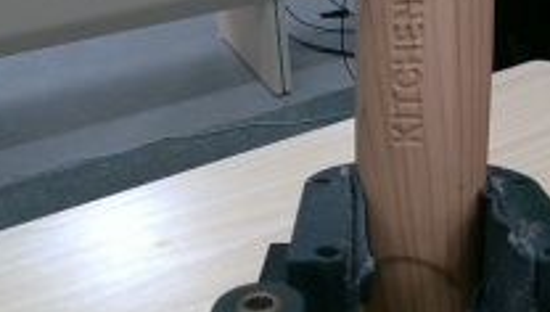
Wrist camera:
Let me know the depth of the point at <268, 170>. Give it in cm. The camera is 55.9 centimetres from the point at <268, 170>.
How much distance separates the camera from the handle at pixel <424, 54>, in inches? The camera is 3.6 inches from the handle at pixel <424, 54>.
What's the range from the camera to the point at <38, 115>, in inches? Close to 85.9 inches.
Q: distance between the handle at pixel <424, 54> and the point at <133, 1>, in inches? roughly 67.9 inches
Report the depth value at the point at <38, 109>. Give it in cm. I'd say 221.7 centimetres.
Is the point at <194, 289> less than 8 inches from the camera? nope
